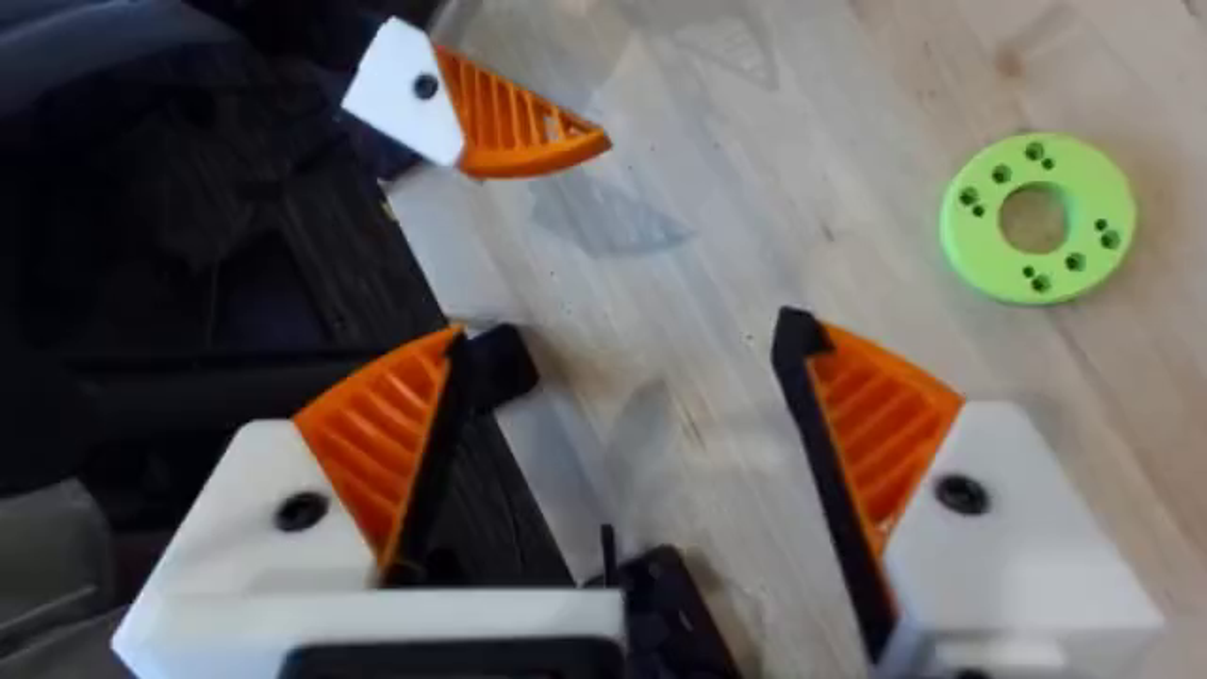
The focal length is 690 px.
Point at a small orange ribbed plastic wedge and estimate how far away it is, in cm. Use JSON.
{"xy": [530, 140], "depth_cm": 27.0}
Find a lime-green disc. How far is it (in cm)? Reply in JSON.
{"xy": [1045, 161], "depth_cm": 37.6}
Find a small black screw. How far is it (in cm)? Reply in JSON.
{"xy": [962, 493], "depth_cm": 12.5}
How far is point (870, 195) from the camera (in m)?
0.411
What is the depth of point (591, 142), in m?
0.275
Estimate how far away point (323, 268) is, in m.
1.535
